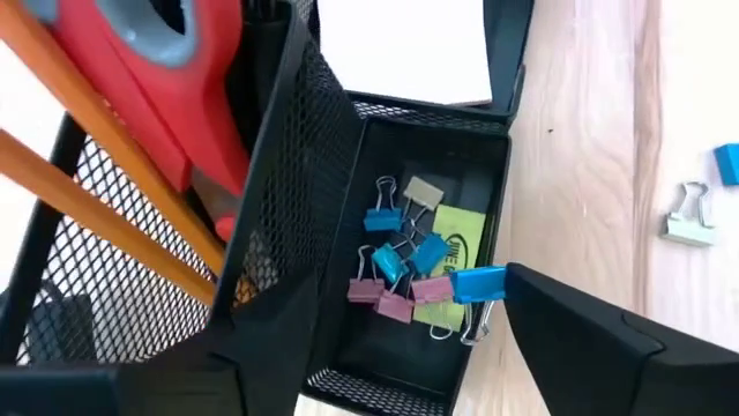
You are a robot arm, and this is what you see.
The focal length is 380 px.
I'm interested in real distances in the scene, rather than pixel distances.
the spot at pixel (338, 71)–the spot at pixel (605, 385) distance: 17 centimeters
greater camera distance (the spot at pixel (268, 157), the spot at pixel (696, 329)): the spot at pixel (696, 329)
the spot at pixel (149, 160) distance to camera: 10 centimeters
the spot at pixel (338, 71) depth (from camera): 19 centimeters
